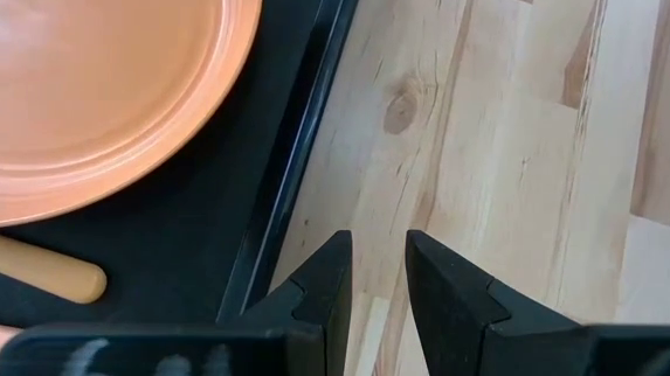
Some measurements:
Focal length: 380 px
* **camera-to-point at (239, 189) distance:** 0.209m.
* **camera-to-point at (187, 36) distance:** 0.219m.
* **camera-to-point at (92, 213) distance:** 0.201m.
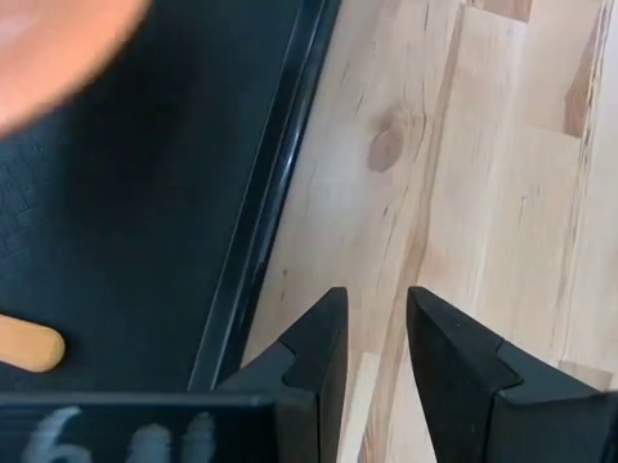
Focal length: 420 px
* **camera-to-point at (192, 300) distance:** 0.204m.
* **camera-to-point at (61, 373) distance:** 0.197m.
* **camera-to-point at (250, 45) distance:** 0.230m.
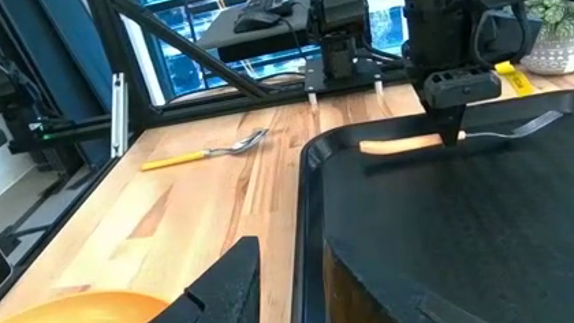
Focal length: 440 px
* **camera-to-point at (110, 283) distance:** 0.403m.
* **camera-to-point at (446, 234) distance:** 0.379m.
* **camera-to-point at (286, 6) distance:** 1.249m.
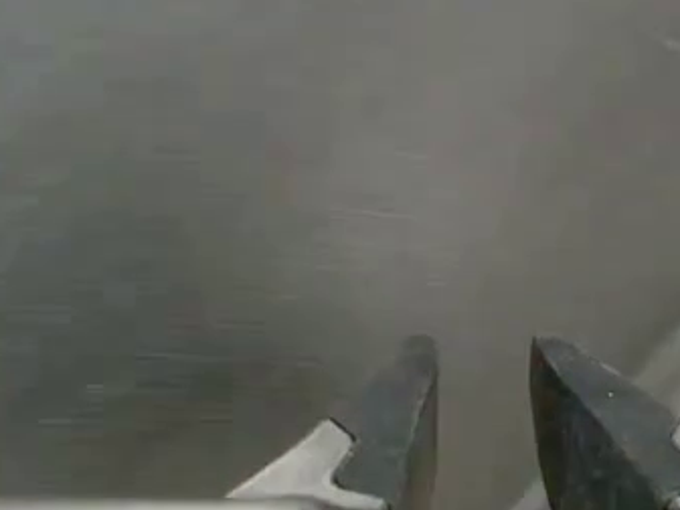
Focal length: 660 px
* **camera-to-point at (670, 96) distance:** 0.201m.
* **camera-to-point at (387, 219) distance:** 0.176m.
* **camera-to-point at (618, 361) distance:** 0.191m.
